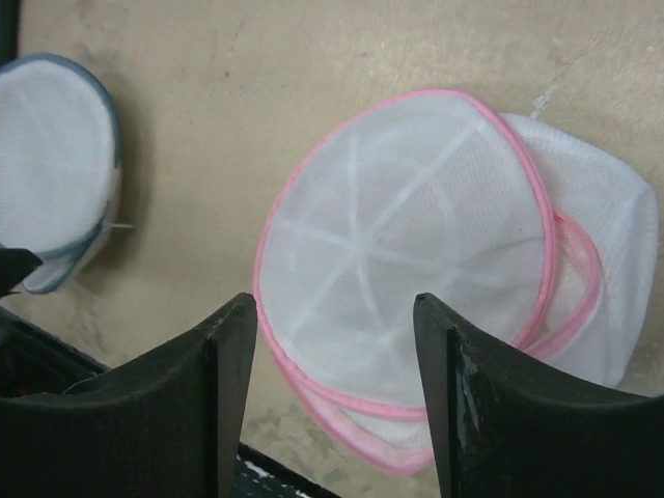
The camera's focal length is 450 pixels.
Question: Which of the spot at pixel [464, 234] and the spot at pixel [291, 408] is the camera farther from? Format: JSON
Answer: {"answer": "spot at pixel [291, 408]"}

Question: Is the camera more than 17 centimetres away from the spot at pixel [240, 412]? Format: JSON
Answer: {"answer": false}

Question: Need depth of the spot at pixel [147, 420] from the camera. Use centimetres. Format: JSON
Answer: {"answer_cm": 6.5}

